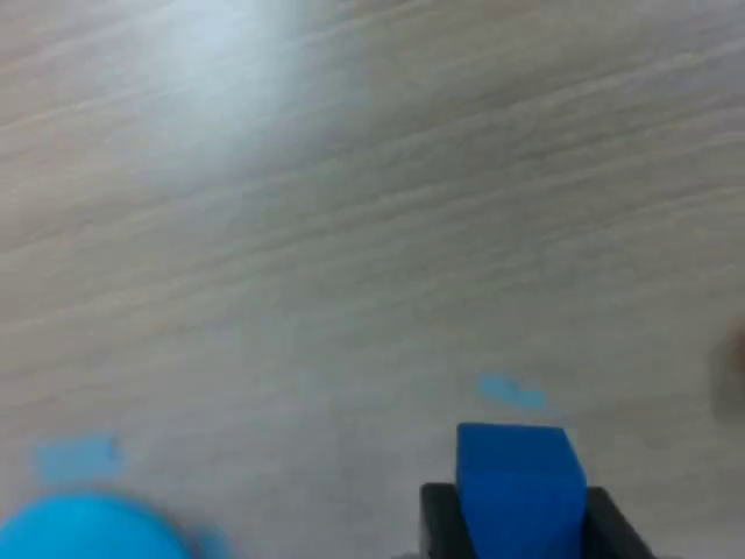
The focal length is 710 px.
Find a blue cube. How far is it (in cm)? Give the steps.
Pixel: (520, 476)
Opposite edges: (459, 491), (584, 491)
Size in the image = 584 - 459 = 125 px
Actual size ≈ 2.5 cm
Depth = focal length · actual size / size in the image = 710 · 2.5 / 125 = 14.2 cm
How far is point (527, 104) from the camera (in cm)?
21.7
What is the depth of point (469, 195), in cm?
22.6
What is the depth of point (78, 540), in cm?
26.3
